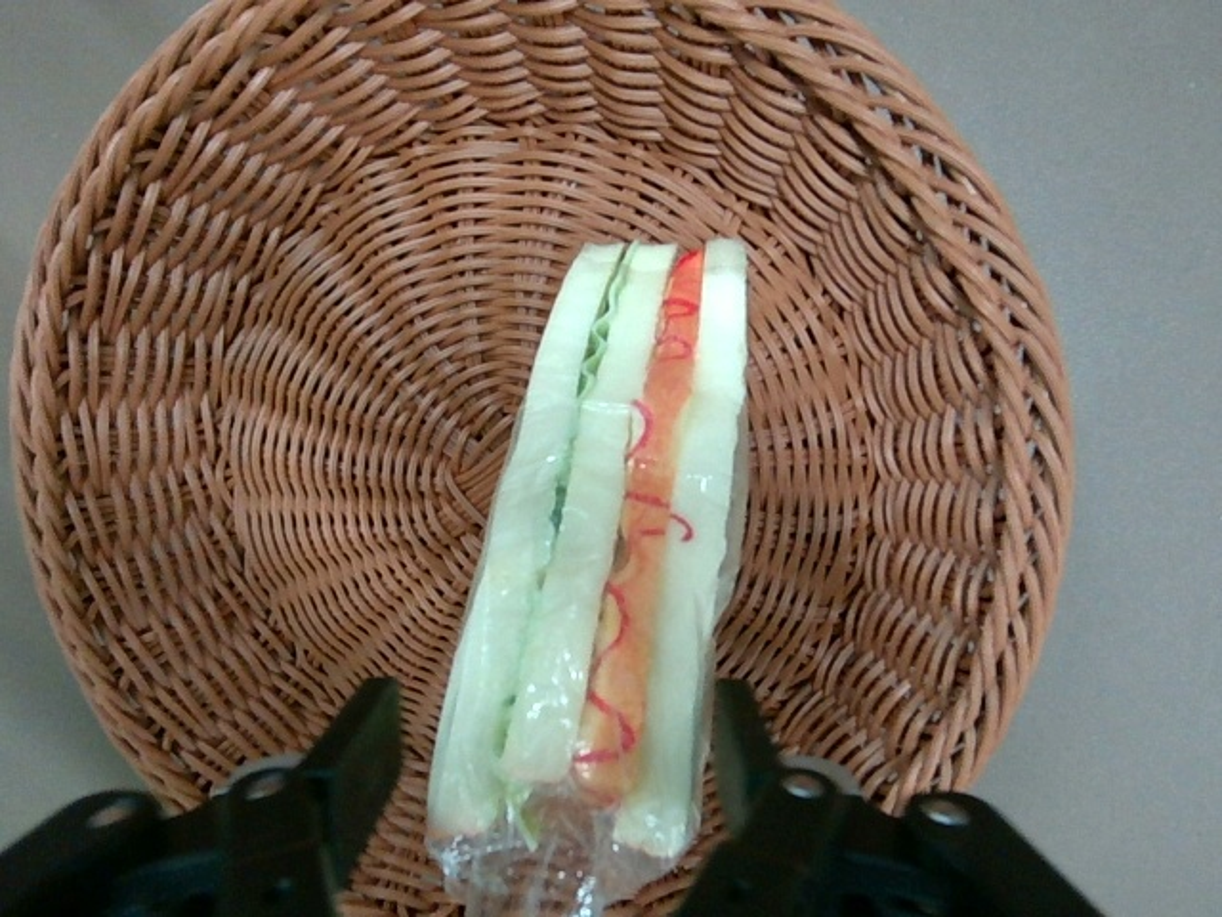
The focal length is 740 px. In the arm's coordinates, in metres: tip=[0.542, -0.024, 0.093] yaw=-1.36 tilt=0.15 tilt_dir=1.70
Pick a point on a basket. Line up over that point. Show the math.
Basket: at (249, 423)
Where the gripper would land: (561, 705)
Gap right in the picture ~ -0.125 m
Gap up in the picture ~ 0.054 m
Picture right, in the arm's axes = (cos(yaw), sin(yaw)) = (cos(-1.36), sin(-1.36)) = (0.209, -0.978)
Picture up, in the arm's axes = (-sin(yaw), cos(yaw)) = (0.978, 0.209)
Move = gap right * picture right + gap up * picture up = -0.125 * (0.209, -0.978) + 0.054 * (0.978, 0.209) = (0.027, 0.134) m
New position = tip + move = (0.542, -0.024) + (0.027, 0.134) = (0.569, 0.110) m
Distance to move = sqrt(0.027**2 + 0.134**2) = 0.137 m
Lined up before moving (within 0.02 m)? 0.137 >= 0.02, so no
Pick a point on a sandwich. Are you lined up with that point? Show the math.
Sandwich: at (611, 631)
Where the gripper would land: (561, 705)
Gap right in the picture ~ 0.015 m
Gap up in the picture ~ 0.025 m
Picture right, in the arm's axes = (cos(yaw), sin(yaw)) = (cos(-1.36), sin(-1.36)) = (0.209, -0.978)
Picture up, in the arm's axes = (-sin(yaw), cos(yaw)) = (0.978, 0.209)
Move = gap right * picture right + gap up * picture up = 0.015 * (0.209, -0.978) + 0.025 * (0.978, 0.209) = (0.028, -0.009) m
New position = tip + move = (0.542, -0.024) + (0.028, -0.009) = (0.570, -0.033) m
Distance to move = sqrt(0.028**2 + (-0.009)**2) = 0.029 m
Lined up (within 0.02 m)? 0.029 >= 0.02, so no
